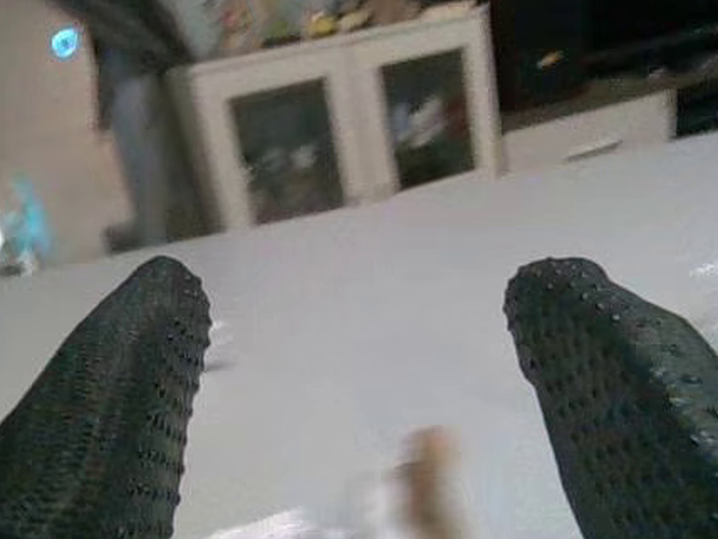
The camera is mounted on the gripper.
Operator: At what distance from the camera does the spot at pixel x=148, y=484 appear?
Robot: 7.3 centimetres.
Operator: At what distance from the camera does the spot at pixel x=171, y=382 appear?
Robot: 8.4 centimetres.
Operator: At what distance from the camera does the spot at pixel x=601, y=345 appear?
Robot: 8.0 centimetres.
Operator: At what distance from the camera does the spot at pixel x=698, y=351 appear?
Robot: 7.7 centimetres.
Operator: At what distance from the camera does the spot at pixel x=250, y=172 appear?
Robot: 119.5 centimetres.
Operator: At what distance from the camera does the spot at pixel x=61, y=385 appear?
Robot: 6.6 centimetres.
